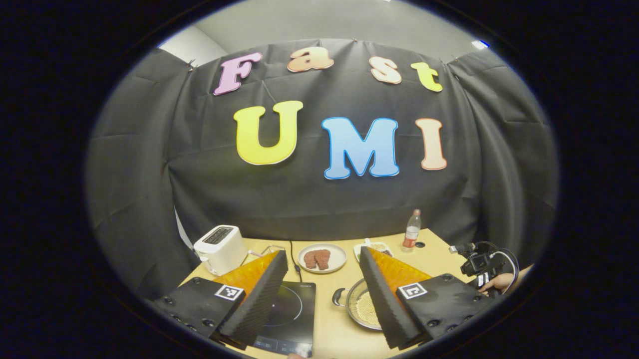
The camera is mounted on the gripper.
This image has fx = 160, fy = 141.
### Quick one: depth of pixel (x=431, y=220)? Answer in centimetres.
Approximately 78.3 cm.

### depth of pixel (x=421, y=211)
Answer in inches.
Around 30.4 in.

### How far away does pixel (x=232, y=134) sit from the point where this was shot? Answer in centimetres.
68.8 cm, roughly.

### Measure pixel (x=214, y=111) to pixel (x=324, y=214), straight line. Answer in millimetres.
Roughly 888 mm in a straight line.

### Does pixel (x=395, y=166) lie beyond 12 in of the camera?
yes

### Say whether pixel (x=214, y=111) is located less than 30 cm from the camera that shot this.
no

